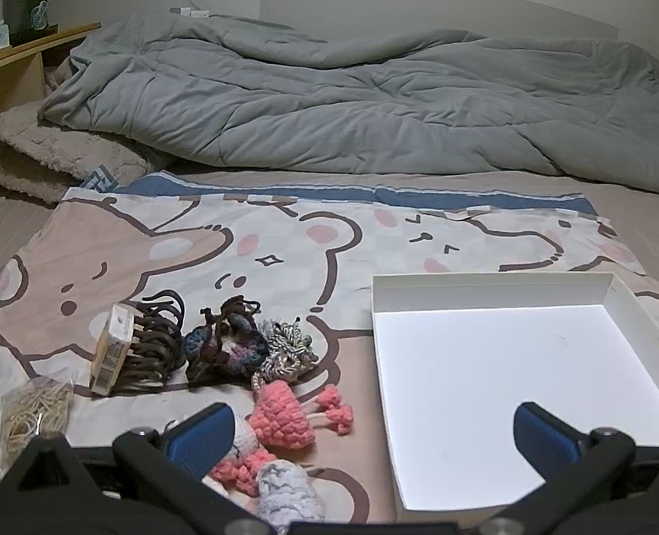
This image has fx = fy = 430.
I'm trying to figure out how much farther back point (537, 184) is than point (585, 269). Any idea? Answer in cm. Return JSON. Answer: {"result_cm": 26.4}
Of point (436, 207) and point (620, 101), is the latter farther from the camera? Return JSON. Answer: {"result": true}
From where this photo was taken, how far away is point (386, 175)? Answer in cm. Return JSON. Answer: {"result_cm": 83.2}
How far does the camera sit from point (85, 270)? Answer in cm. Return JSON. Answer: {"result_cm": 56.6}
